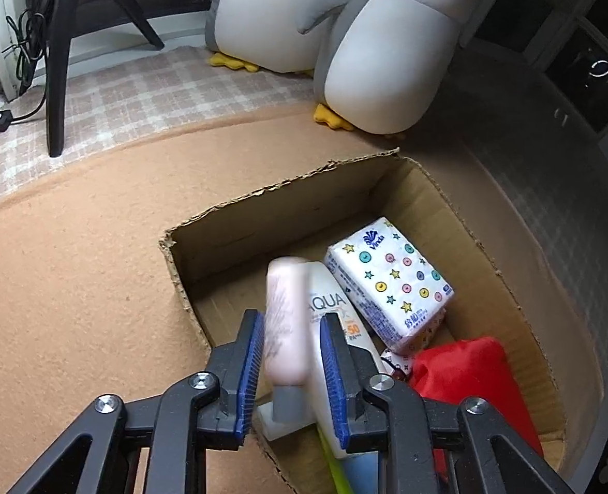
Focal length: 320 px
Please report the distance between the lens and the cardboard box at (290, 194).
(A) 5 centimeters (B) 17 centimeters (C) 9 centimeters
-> (B) 17 centimeters
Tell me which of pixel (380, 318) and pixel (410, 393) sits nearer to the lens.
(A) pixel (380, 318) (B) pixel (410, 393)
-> (B) pixel (410, 393)
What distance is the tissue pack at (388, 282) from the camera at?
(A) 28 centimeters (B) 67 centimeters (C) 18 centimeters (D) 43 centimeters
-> (C) 18 centimeters
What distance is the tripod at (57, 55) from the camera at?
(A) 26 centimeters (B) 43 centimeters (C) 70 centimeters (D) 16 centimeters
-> (D) 16 centimeters
